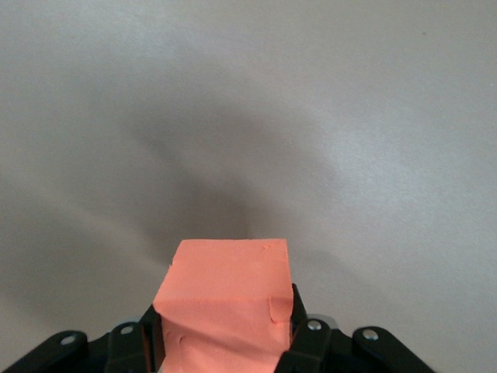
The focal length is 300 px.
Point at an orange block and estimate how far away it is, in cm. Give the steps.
Pixel: (223, 301)
Opposite edges: (154, 306), (292, 306)
Apparent size = 292 − 154 = 138 px
Physical size ≈ 5.8 cm
Distance = focal length × physical size / apparent size = 300 × 5.8 / 138 = 12.6 cm
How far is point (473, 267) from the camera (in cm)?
22.2
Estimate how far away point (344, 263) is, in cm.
23.4
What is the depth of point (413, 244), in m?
0.225
